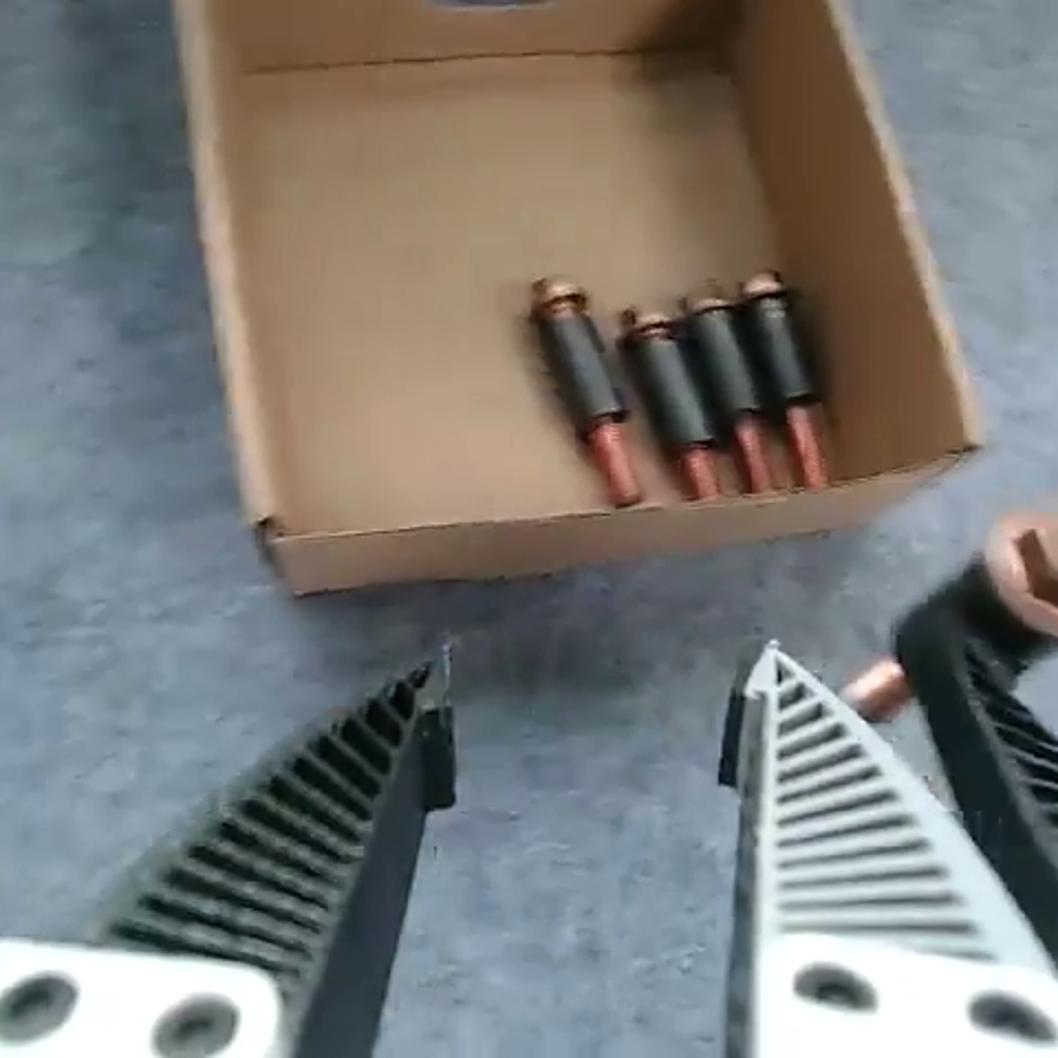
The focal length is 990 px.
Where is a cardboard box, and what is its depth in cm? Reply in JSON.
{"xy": [408, 159], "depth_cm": 32.9}
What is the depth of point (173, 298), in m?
0.309
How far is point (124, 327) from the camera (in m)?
0.305
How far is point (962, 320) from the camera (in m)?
0.335
